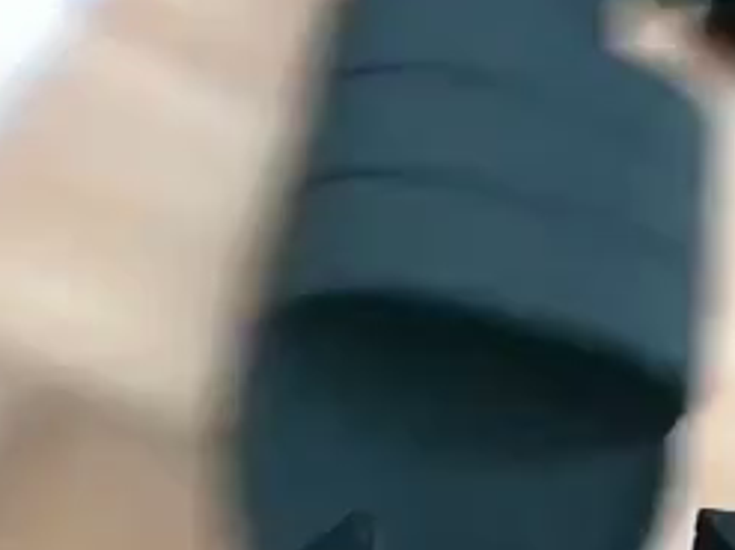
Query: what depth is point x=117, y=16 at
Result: ~24.9 centimeters.
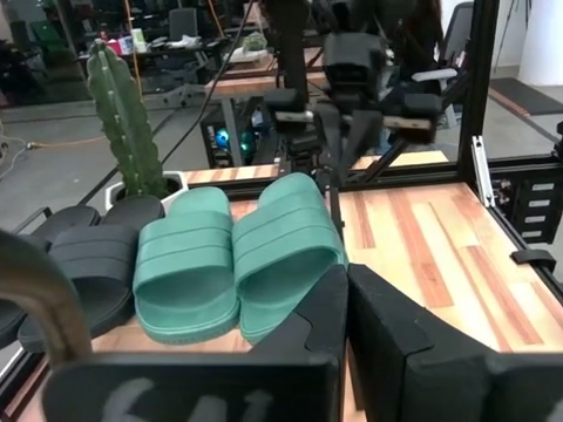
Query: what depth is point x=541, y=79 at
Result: ~445.0 centimeters.
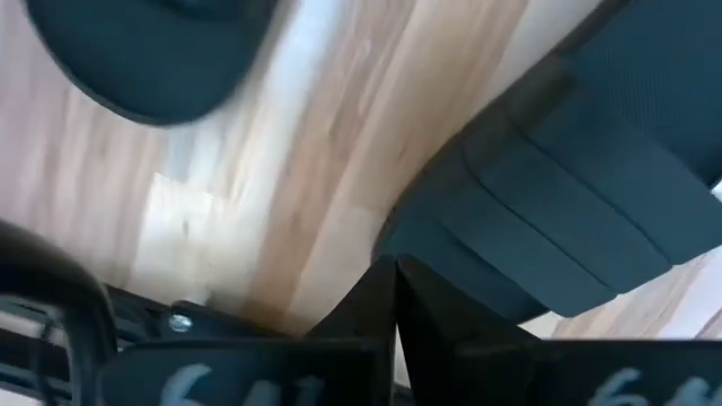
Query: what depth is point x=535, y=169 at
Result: ~12.6 centimeters.
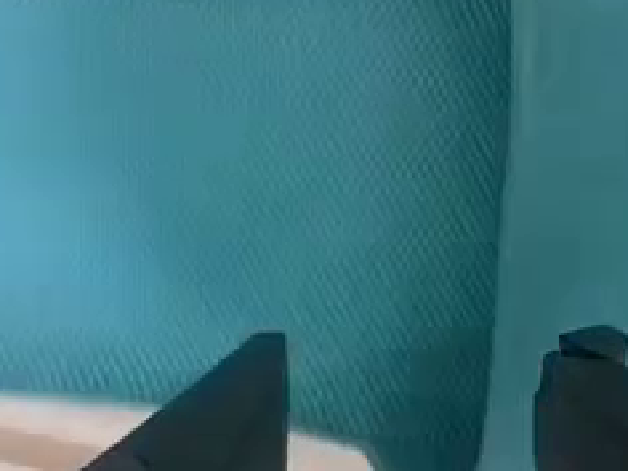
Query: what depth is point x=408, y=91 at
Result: ~15.0 centimeters.
